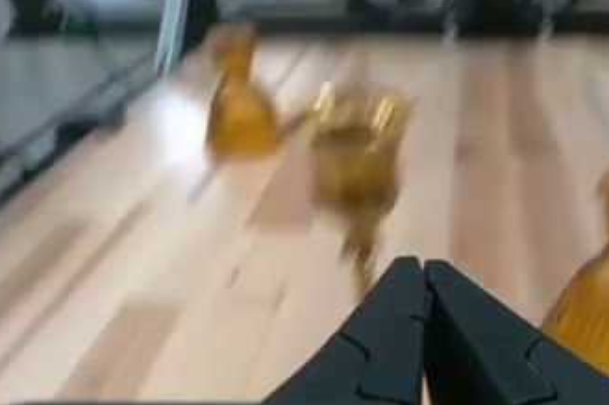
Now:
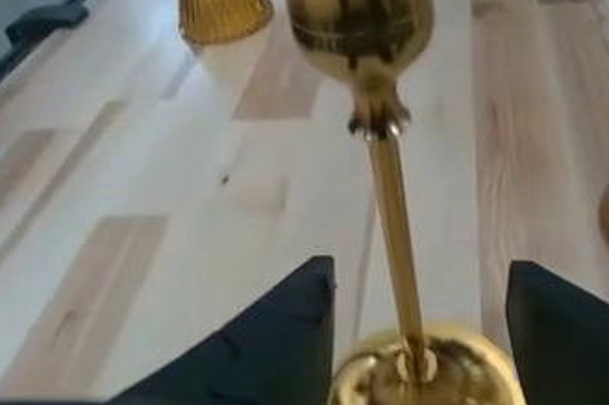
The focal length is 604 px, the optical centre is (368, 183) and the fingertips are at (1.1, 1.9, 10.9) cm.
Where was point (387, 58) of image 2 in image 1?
[374, 206]
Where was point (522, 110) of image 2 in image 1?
[487, 241]
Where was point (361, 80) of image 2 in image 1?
[354, 216]
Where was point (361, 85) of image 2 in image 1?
[354, 218]
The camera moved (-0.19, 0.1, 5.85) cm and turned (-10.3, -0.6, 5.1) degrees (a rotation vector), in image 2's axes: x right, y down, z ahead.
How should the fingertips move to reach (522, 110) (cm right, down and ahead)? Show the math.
In image 1: (487, 241)
Lens distortion: small
With the camera's turn undone = (487, 241) rotated by (10.3, 0.6, -5.1) degrees = (494, 121)
Shift in x = 494 - 522 = -28 px
Pixels from centre = 494 - 368 = 126 px
Depth = (focal length * move right - pixels from centre * move ahead) / shift = (604 * (-0.19) - 126 * 5.85) / (-28) = (-114.76 - 737.1) / (-28) = -851.86 / (-28) = 30.4 cm
Right of the camera = (x - centre x) * depth / focal length = (522 - 368) * 30.4 / 604 = 7.8 cm
Down from the camera = (y - centre y) * depth / focal length = (110 - 183) * 30.4 / 604 = -3.7 cm
From the fingertips = (right, down, depth) - fingertips = (7.8, -3.7, 30.4) - (1.1, 1.9, 10.9) = (6.7, -5.6, 19.5) cm
If I closed now, would that point be between the fingertips? no
